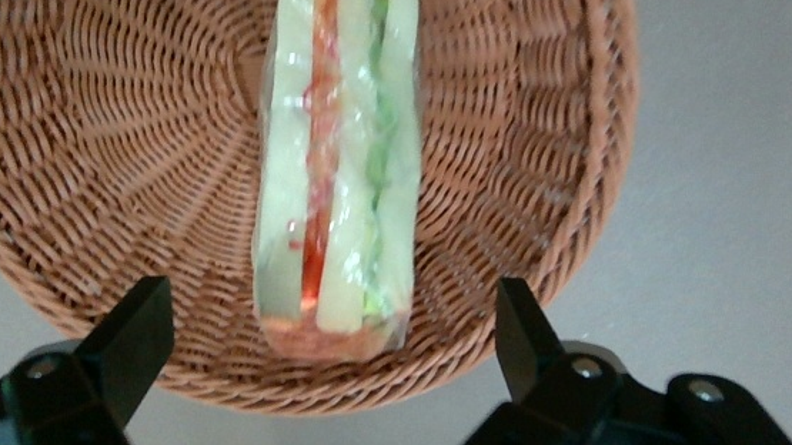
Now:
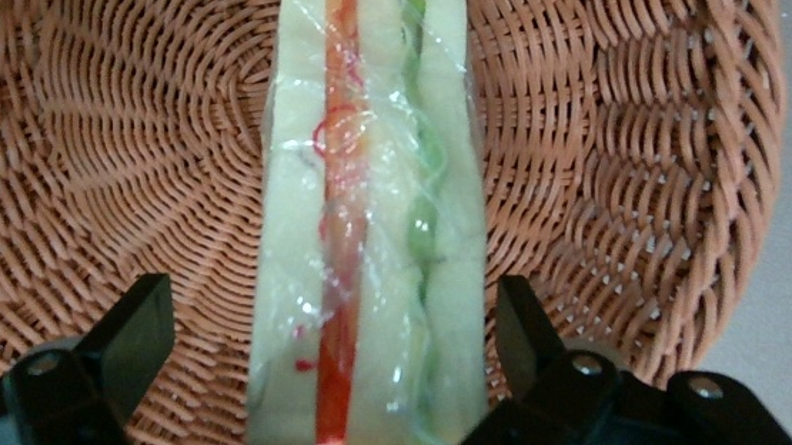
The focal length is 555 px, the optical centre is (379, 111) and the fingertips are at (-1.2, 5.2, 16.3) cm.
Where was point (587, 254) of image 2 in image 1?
[502, 202]
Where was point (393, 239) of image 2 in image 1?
[356, 168]
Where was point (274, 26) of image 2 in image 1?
[269, 11]
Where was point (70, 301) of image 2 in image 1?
[81, 228]
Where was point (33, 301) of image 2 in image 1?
[52, 226]
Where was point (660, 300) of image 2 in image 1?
[548, 234]
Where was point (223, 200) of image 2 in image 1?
[216, 149]
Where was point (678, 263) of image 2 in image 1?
[561, 206]
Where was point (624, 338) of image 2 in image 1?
[521, 262]
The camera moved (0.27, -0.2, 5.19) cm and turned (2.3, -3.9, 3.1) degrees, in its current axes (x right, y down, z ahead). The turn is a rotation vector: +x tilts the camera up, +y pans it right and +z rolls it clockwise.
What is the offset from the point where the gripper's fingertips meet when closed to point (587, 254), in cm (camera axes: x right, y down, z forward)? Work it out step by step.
In image 1: (502, 202)
Lens distortion: small
Without the rotation = (502, 202) rotated by (-2.3, 3.9, -3.1) degrees = (549, 219)
Disparity in x = 549 - 587 = -38 px
Pixels from centre = 549 - 379 = 170 px
Depth = (focal length * move right - pixels from centre * move ahead) / disparity = (555 * 0.27 - 170 * 5.19) / (-38) = (149.85 - 882.3) / (-38) = -732.45 / (-38) = 19.3 cm
Right of the camera = (x - centre x) * depth / focal length = (587 - 379) * 19.3 / 555 = 7.2 cm
Down from the camera = (y - centre y) * depth / focal length = (254 - 111) * 19.3 / 555 = 5.0 cm
From the fingertips = (right, down, depth) - fingertips = (7.2, 5.0, 19.3) - (-1.2, 5.2, 16.3) = (8.4, -0.2, 3.0) cm
Would the fingertips close on that exact spot? no
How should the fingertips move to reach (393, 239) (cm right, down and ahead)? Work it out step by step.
In image 1: (356, 168)
Lens distortion: small
Without the rotation = (356, 168) rotated by (-2.3, 3.9, -3.1) degrees = (397, 191)
Disparity in y = 191 - 239 = -48 px
Pixels from centre = 191 - 111 = 80 px
Depth = (focal length * move down - pixels from centre * move ahead) / disparity = (555 * (-0.2) - 80 * 5.19) / (-48) = (-111 - 415.2) / (-48) = -526.2 / (-48) = 11.0 cm
Right of the camera = (x - centre x) * depth / focal length = (393 - 379) * 11.0 / 555 = 0.3 cm
Down from the camera = (y - centre y) * depth / focal length = (239 - 111) * 11.0 / 555 = 2.5 cm
From the fingertips = (right, down, depth) - fingertips = (0.3, 2.5, 11.0) - (-1.2, 5.2, 16.3) = (1.5, -2.7, -5.3) cm
Would the fingertips close on that exact spot? no
